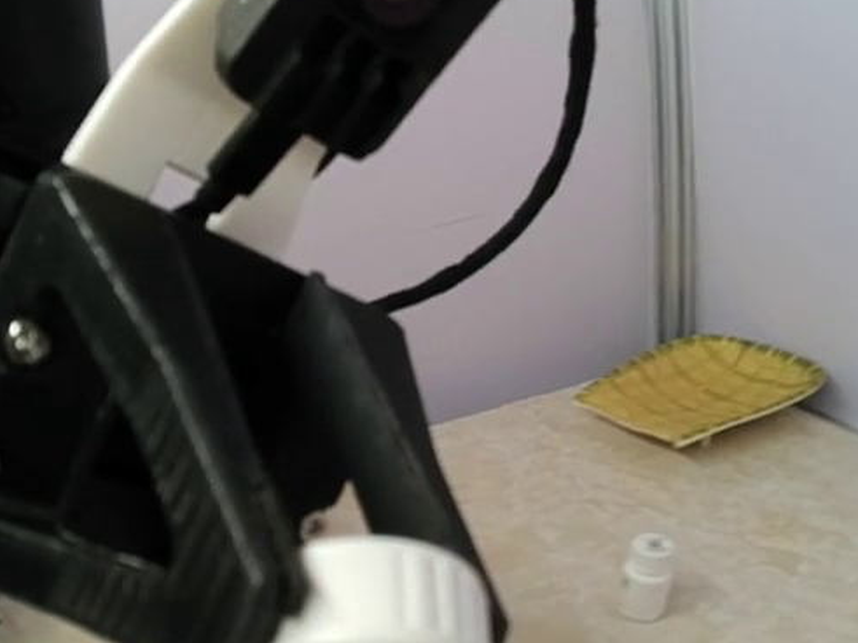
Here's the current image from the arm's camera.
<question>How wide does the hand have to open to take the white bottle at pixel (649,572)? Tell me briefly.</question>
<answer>To fit around the white bottle at pixel (649,572), the fingers should spread 0.030m.</answer>
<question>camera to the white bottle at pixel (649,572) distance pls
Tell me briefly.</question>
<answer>The camera sees the white bottle at pixel (649,572) at a depth of 0.510m.</answer>
